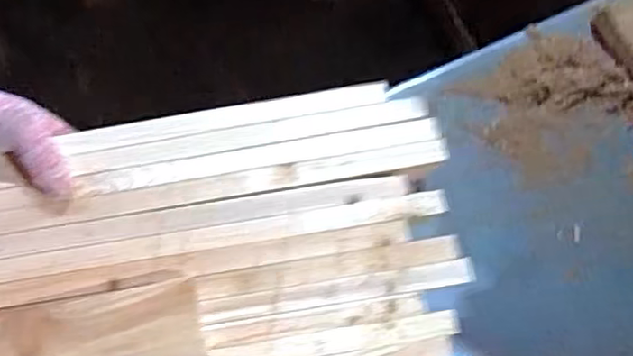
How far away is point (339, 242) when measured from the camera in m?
0.474

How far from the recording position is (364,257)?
1.555 ft

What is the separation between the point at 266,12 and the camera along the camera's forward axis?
1349 mm

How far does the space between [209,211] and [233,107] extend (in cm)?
8.7

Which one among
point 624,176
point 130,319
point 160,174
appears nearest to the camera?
point 130,319

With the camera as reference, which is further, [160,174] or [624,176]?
[624,176]

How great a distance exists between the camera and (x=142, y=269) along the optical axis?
1.470 feet

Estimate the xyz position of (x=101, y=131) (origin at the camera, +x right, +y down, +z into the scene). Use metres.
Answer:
(-0.170, -0.038, 0.471)

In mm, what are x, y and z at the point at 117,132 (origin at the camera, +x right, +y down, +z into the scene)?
(-158, -37, 473)

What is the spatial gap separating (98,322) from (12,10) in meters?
1.083

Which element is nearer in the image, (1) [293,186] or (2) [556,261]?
(1) [293,186]

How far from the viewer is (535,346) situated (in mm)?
537

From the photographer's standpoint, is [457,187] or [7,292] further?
[457,187]

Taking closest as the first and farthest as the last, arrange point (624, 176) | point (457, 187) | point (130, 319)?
point (130, 319) → point (457, 187) → point (624, 176)

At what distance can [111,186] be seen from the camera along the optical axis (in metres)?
0.460

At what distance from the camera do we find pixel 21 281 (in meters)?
0.434

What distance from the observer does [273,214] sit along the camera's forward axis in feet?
1.548

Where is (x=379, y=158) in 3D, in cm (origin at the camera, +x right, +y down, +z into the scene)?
(4.8, -1.5, 49.4)

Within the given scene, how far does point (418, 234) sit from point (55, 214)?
0.280 m

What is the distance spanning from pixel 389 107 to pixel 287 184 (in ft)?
0.342

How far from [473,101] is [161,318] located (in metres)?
0.338

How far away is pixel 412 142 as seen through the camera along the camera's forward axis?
0.500 m

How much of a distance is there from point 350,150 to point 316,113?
4.0cm
